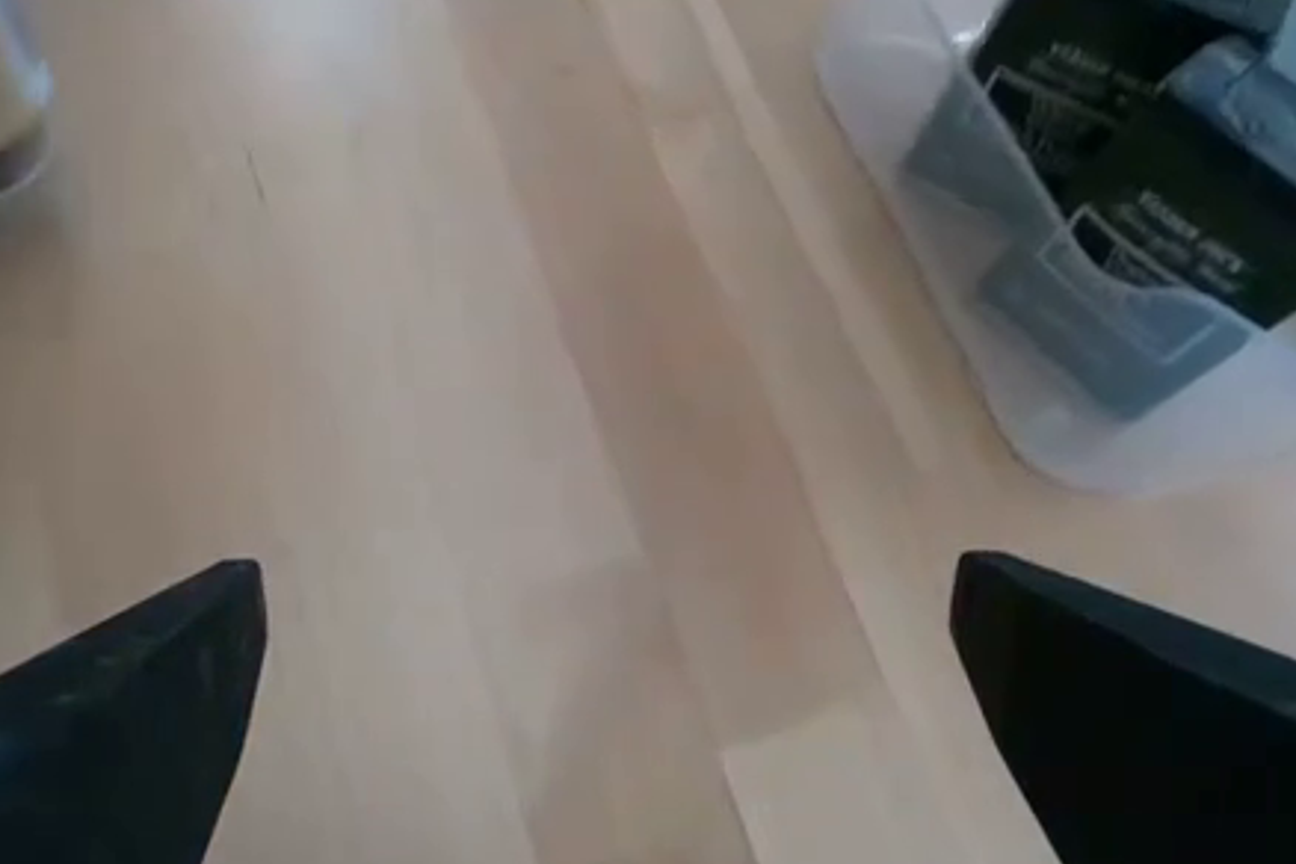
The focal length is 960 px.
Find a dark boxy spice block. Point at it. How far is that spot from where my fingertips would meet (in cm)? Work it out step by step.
Where the fingertips would meet: at (601, 616), depth: about 10.9 cm
Dark boxy spice block: at (1235, 205), depth: about 20.4 cm
Forward = object depth - fingertip depth = 20.4 - 10.9 = 9.5 cm
Right of the fingertips: about 14.7 cm
Down from the fingertips: about -7.2 cm
Distance = sqrt(forward^2 + right^2 + down^2) = sqrt(9.5^2 + 14.7^2 + (-7.2)^2) = 18.9 cm
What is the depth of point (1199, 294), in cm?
21.1
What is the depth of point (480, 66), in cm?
30.7
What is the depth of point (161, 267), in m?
0.263
